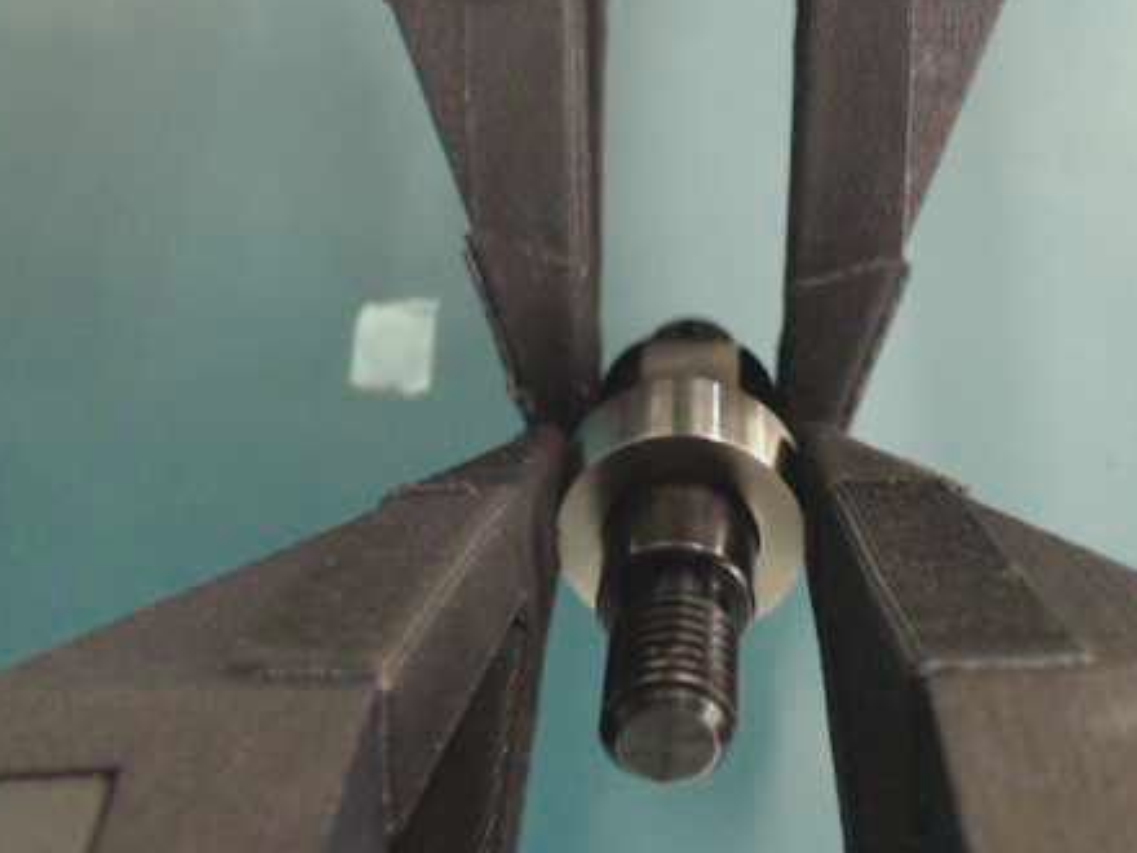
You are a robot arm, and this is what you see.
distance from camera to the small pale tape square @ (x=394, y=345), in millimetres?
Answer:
205 millimetres
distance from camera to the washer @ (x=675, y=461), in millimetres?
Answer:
151 millimetres
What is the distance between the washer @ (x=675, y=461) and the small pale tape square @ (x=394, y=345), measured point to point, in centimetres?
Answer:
7 centimetres
